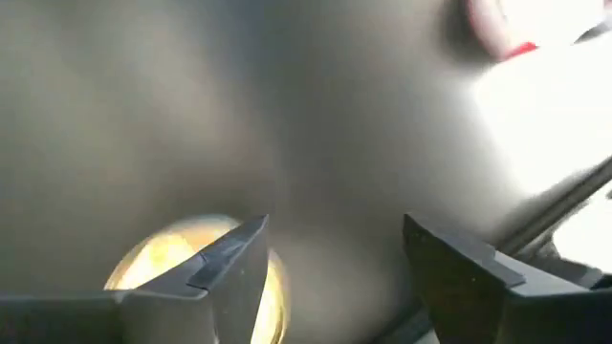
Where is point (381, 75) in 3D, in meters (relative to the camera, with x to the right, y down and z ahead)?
(0.046, -0.066, 0.209)

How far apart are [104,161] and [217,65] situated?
0.08m

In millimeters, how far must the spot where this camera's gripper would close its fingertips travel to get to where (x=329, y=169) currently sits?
92

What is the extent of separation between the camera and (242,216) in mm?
185

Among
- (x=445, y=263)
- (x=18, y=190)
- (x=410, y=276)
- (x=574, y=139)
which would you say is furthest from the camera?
(x=574, y=139)

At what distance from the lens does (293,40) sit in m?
0.20

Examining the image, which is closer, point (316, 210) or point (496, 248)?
point (316, 210)

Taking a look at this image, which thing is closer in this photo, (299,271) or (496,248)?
(299,271)

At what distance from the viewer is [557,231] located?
0.760 ft

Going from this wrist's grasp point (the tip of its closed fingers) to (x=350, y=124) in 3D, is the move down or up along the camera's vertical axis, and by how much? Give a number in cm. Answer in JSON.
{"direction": "up", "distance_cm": 5.0}

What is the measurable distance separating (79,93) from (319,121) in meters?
0.14

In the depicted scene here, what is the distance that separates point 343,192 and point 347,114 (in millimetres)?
51

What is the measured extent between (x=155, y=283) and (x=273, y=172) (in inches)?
5.18

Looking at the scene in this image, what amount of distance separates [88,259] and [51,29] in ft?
0.41

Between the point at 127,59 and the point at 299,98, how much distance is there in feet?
0.33

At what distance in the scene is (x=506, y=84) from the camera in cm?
23.4

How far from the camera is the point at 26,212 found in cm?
15.9

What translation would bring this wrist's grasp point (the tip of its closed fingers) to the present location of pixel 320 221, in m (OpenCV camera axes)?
(-0.005, 0.012, 0.087)

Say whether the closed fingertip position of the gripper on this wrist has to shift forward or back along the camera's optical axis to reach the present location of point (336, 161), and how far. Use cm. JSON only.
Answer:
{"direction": "forward", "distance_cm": 9.0}

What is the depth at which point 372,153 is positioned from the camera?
0.21 m

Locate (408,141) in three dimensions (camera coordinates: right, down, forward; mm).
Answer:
(66, -22, 212)

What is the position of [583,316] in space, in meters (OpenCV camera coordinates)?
(0.039, 0.021, 0.044)

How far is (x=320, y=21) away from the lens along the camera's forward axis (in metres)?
0.20

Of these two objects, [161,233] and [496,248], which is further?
[496,248]

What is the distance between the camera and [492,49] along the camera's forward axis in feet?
0.75

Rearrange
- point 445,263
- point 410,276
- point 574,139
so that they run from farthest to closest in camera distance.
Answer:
point 574,139, point 410,276, point 445,263

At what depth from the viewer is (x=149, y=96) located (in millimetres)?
174
